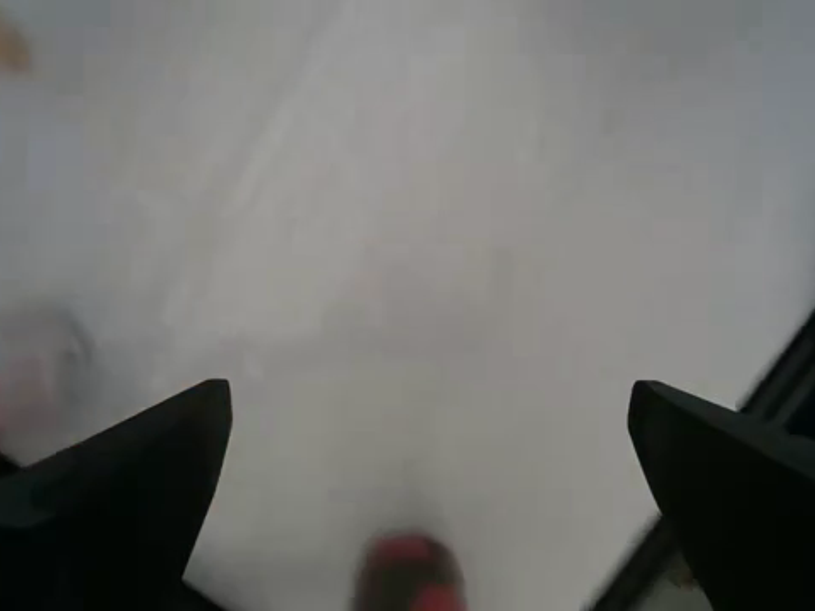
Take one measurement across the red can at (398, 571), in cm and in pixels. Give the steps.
Physical size ~ 5.9 cm
Endpoints: (359, 571), (459, 571)
Apparent size = 459 - 359 = 100 px
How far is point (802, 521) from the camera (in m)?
0.066
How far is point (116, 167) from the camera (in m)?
0.320
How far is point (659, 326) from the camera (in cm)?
30.9
